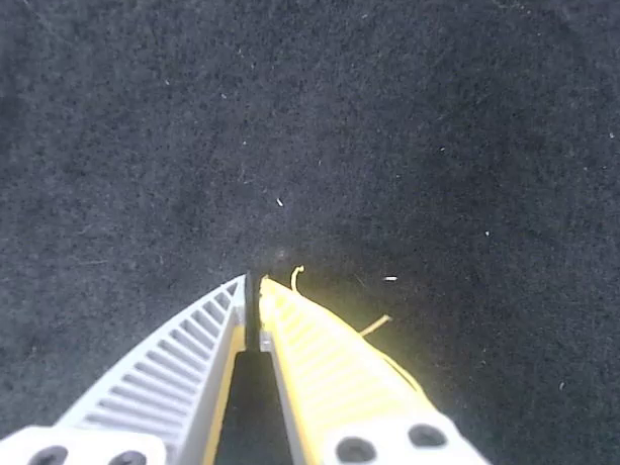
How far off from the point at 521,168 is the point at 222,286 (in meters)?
0.10

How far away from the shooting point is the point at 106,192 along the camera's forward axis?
0.390 ft

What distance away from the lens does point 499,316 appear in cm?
14.0

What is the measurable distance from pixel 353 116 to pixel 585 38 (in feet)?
0.26

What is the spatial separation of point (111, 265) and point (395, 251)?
78 millimetres

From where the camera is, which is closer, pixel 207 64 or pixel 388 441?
pixel 388 441

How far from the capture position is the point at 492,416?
0.458ft

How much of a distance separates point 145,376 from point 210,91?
0.08m

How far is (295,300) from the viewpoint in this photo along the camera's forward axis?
0.374 feet

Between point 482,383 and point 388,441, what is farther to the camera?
point 482,383

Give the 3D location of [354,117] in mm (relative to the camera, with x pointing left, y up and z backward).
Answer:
(-13, 33, -133)

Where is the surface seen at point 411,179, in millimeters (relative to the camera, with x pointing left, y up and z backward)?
(-30, 16, -136)

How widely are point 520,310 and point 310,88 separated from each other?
91 millimetres

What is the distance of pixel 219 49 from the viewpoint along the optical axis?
0.410 feet

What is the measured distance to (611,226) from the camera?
0.15 meters

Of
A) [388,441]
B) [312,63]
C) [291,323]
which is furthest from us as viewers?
[312,63]

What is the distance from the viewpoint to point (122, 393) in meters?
0.08

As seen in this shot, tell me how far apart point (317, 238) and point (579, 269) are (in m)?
0.08

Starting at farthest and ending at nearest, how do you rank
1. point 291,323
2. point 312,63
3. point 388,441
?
1. point 312,63
2. point 291,323
3. point 388,441

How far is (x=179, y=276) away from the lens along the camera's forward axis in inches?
4.79

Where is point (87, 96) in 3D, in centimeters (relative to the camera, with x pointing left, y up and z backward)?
(5.8, 3.5, -11.8)

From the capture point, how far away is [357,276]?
13.2 centimetres

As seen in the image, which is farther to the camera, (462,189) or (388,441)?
(462,189)
